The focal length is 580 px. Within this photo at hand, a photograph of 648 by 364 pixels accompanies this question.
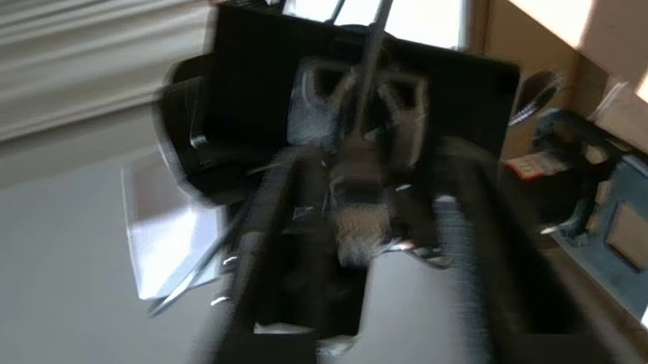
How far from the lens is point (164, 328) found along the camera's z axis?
1788 mm

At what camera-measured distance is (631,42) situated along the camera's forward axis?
1.480 ft

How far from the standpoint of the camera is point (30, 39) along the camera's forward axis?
7.880 feet

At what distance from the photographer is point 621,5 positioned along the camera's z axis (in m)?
0.453

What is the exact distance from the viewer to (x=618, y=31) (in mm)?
459
